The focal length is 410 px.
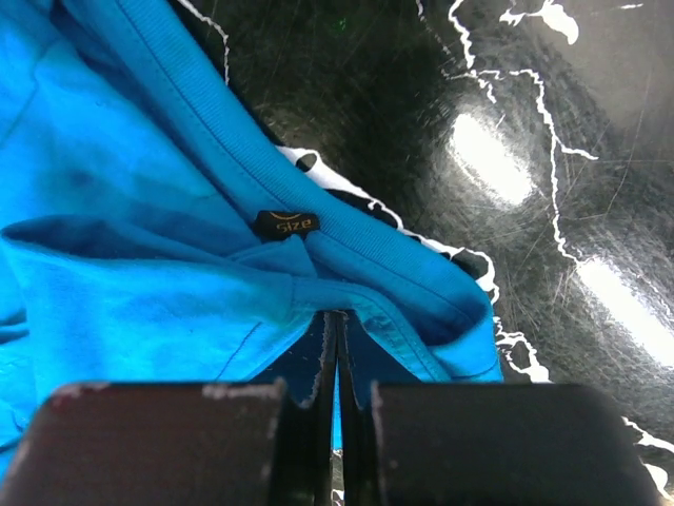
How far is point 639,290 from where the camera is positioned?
133 mm

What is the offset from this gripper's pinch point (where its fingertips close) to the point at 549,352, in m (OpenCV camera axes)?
(0.079, 0.016, 0.004)

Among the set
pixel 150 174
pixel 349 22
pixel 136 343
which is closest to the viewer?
pixel 349 22

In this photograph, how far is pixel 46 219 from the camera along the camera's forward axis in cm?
12.4

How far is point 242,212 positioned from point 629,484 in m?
0.113

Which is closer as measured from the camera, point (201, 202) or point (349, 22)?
point (349, 22)

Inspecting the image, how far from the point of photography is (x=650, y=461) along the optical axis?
184mm

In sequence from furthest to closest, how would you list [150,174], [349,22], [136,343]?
[136,343] → [150,174] → [349,22]

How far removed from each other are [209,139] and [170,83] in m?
0.017

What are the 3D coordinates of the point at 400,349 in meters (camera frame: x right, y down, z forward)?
(0.020, 0.031, 0.138)

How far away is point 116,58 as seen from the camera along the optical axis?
108 mm

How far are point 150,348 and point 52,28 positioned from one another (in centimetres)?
10.0

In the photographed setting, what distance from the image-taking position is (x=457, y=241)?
0.427 ft

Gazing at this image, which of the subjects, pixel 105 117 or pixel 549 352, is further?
pixel 549 352

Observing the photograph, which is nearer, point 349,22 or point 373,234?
point 349,22

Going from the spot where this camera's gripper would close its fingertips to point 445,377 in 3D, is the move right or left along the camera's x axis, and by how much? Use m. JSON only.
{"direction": "right", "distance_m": 0.038}

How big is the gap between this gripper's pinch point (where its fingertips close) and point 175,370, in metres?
0.064

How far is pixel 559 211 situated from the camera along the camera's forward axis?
12.1 cm

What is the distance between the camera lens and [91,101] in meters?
0.108

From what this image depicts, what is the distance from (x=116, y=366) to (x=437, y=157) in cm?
13.3

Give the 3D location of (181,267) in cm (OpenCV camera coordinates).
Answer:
(-4.8, 0.3, 12.4)

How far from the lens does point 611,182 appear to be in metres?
0.114

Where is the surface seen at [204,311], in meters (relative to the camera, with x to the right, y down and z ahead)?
(-0.044, 0.017, 0.134)

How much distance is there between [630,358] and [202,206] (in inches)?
6.31

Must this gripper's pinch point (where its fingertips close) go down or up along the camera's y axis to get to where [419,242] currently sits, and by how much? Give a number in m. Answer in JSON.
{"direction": "up", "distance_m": 0.024}

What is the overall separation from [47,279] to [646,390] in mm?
219

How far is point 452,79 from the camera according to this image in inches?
4.08
